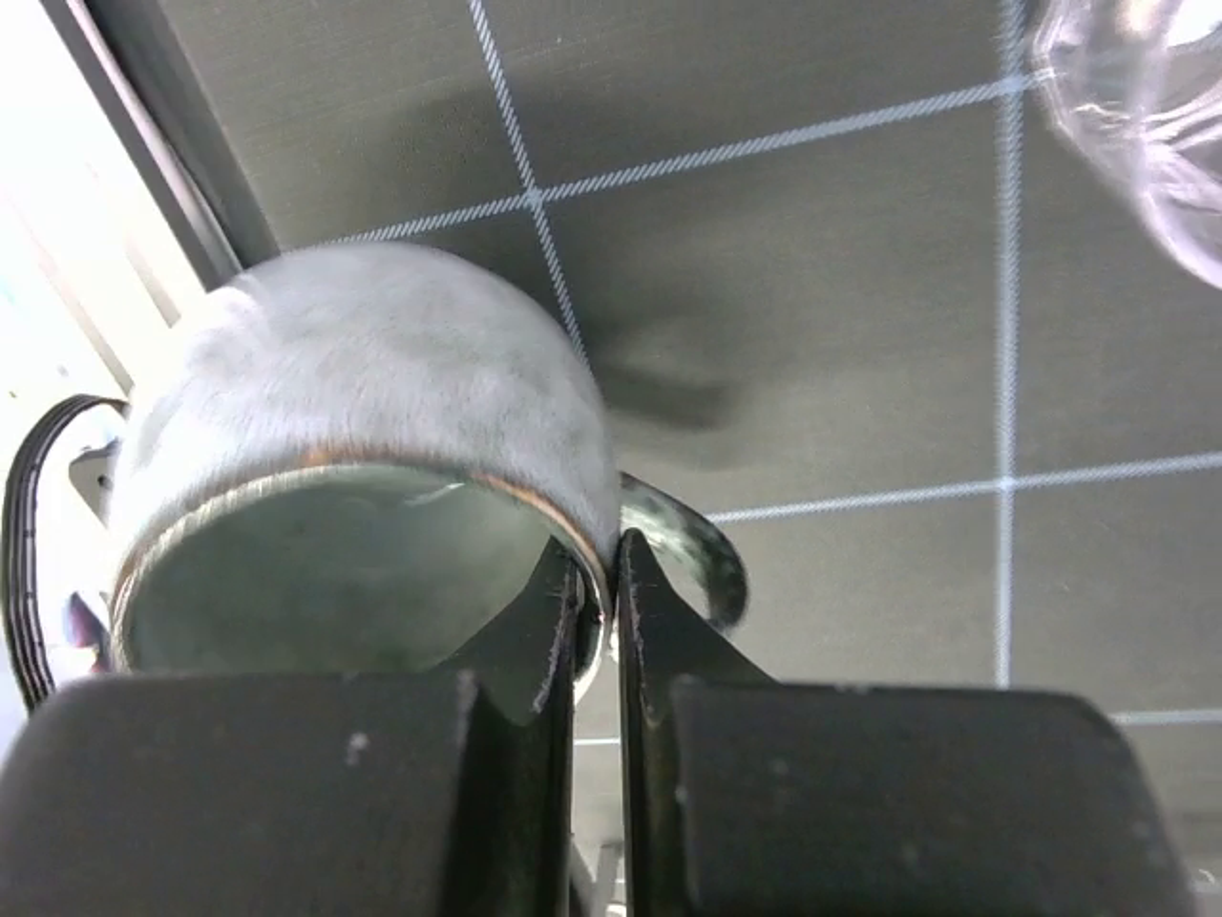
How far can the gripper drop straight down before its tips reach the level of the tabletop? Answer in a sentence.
The drop is 7.3 cm.
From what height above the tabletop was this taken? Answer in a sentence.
It's 18.8 cm up.
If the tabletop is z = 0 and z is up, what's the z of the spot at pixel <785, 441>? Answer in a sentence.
It's 0.0 cm up.
